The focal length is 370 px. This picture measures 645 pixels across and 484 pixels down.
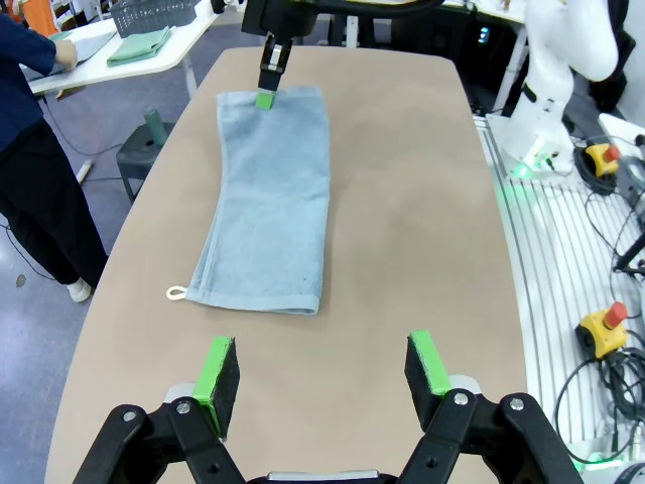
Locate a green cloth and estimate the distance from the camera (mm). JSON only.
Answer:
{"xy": [139, 45], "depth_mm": 886}

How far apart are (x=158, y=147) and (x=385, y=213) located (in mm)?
1133

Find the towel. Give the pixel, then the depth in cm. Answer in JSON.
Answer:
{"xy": [270, 193], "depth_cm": 55.5}

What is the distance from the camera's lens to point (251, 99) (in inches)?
19.96

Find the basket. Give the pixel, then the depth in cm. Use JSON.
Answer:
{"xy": [152, 13], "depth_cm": 94.3}

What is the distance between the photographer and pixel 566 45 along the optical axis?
20.05 inches

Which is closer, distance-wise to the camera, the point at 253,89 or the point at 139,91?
the point at 253,89

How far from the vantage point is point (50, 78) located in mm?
902

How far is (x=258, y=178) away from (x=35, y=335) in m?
1.55

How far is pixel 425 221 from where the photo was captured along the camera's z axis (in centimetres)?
52.7

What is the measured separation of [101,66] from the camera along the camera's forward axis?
892 mm

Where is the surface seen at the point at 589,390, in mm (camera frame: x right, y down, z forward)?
(482, 254, 496)

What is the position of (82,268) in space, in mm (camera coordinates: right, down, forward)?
(-864, 69, 1131)

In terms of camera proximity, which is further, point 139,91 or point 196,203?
point 139,91

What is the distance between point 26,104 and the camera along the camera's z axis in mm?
658

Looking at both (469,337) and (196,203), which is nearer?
(469,337)

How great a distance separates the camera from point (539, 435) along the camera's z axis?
76 mm

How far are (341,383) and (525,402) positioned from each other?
33.2cm

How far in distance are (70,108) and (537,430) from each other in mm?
3289

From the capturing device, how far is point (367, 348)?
0.42 meters
